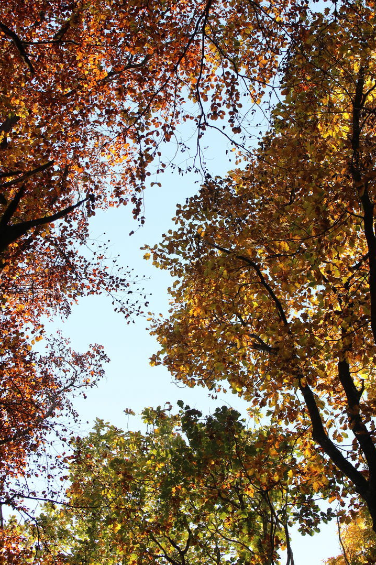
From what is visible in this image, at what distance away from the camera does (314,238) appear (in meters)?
6.74

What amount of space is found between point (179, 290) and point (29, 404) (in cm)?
464

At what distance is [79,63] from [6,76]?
1.56 metres

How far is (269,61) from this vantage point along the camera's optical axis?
745 cm

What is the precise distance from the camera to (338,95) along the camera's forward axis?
8.28m

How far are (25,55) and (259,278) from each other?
5.41 meters

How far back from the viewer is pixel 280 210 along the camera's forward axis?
26.4 ft

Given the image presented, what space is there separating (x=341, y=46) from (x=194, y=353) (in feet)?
23.1

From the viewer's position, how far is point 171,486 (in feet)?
37.0

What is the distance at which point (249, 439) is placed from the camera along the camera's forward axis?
1203cm

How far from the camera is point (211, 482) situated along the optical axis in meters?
11.1

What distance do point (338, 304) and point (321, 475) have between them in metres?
3.03

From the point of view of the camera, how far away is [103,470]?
14.0 m

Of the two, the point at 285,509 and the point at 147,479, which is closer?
the point at 285,509

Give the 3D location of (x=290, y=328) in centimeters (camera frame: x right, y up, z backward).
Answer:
(166, -74, -760)

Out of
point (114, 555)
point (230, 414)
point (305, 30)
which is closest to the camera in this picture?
point (305, 30)

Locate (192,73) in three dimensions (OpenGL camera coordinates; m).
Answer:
(0.08, 3.63, -8.05)

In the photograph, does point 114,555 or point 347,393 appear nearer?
point 347,393

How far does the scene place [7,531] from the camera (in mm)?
11825

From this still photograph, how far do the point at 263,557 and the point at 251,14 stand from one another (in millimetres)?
10044

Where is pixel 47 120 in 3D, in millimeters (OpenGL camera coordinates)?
(-2878, 3321, -9557)

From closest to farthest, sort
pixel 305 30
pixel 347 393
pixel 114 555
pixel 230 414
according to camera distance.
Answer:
pixel 305 30 < pixel 347 393 < pixel 230 414 < pixel 114 555

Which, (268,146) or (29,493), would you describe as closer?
(268,146)
